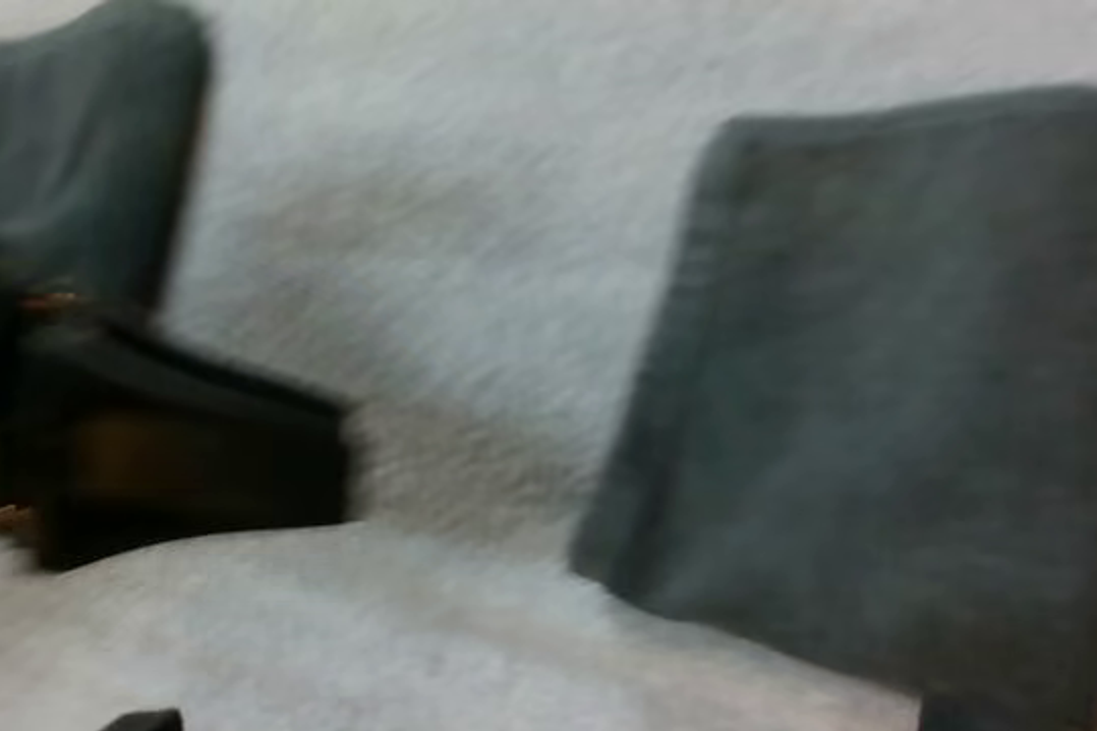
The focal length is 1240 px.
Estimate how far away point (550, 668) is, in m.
0.40
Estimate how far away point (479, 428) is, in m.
0.43
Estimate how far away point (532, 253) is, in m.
0.43
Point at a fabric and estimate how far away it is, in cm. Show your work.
Location: (863, 477)
Edge pixels: (828, 664), (972, 100)
Size in the image = sqrt((972 - 828)^2 + (664 - 100)^2) = 582 px
Actual size ≈ 16.9 cm
Depth = focal length * actual size / size in the image = 1240 * 16.9 / 582 = 36.0 cm
